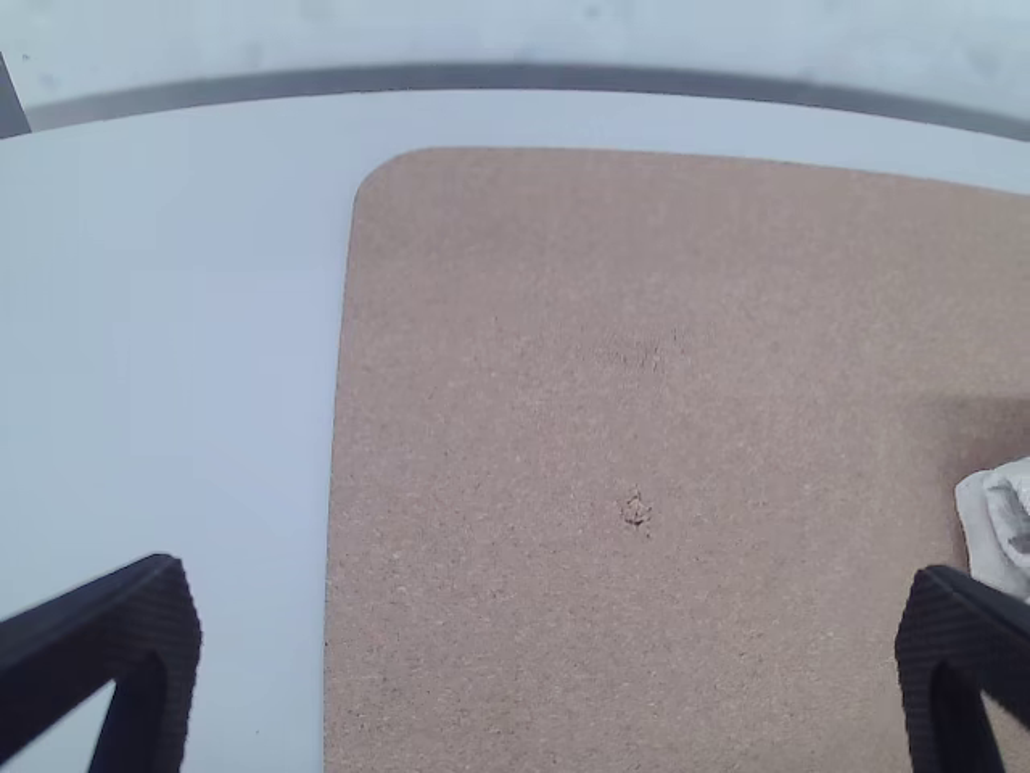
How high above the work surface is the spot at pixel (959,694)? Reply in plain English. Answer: Measured up from the work surface, the spot at pixel (959,694) is at 24.0 centimetres.
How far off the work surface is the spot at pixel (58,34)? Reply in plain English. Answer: Measured up from the work surface, the spot at pixel (58,34) is at 3.4 centimetres.
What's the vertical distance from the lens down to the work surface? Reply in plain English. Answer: The camera is 32.7 centimetres above the work surface.
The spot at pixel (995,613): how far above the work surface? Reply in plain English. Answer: Relative to the work surface, the height of the spot at pixel (995,613) is 25.3 centimetres.
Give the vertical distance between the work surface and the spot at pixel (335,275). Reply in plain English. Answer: The spot at pixel (335,275) is 0.0 centimetres above the work surface.
